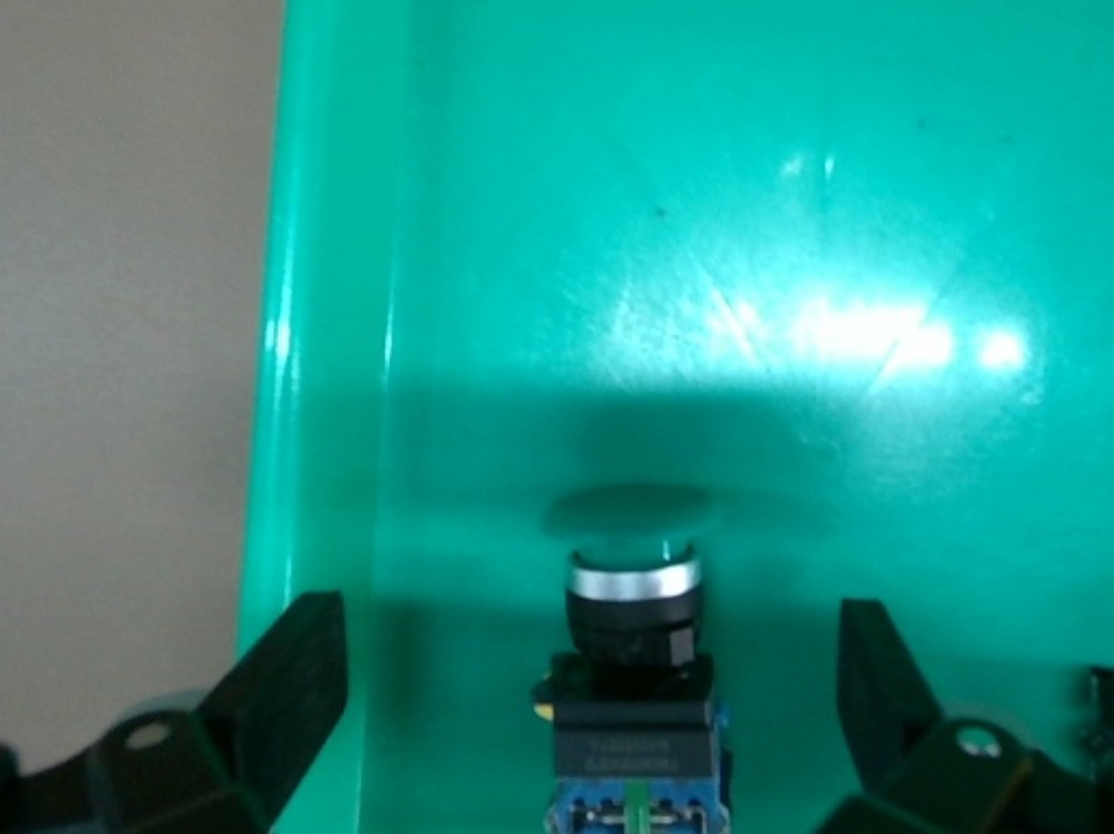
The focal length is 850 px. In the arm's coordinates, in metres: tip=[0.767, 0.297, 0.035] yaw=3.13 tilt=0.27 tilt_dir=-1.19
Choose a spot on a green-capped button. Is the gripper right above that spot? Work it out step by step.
Green-capped button: at (633, 649)
Where the gripper would land: (603, 616)
Gap right in the image ≈ 0.006 m
Gap up in the image ≈ -0.007 m
Image right, in the arm's axes = (cos(yaw), sin(yaw)) = (cos(3.13), sin(3.13)) = (-1.000, 0.012)
Image up, in the arm's axes = (-sin(yaw), cos(yaw)) = (-0.012, -1.000)
Move = gap right × image right + gap up × image up = 0.006 × (-1.000, 0.012) + (-0.007) × (-0.012, -1.000) = (-0.006, 0.007) m
Target = tip + move = (0.767, 0.297) + (-0.006, 0.007) = (0.761, 0.304) m
Distance to move = √((-0.006)² + 0.007²) = 0.009 m
Lined up (within 0.02 m)? 0.009 < 0.02, so yes
